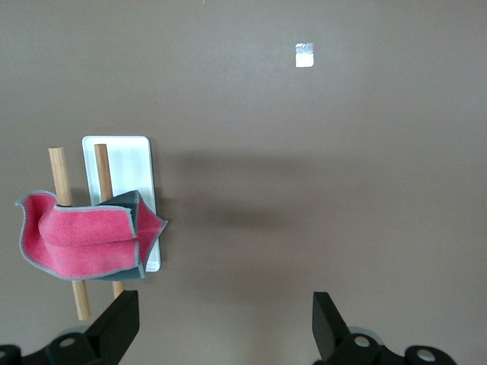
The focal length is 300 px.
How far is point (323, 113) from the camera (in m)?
0.453
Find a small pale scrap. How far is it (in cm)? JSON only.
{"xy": [305, 49], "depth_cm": 42.9}
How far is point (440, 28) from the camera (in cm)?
41.7
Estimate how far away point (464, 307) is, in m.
0.541
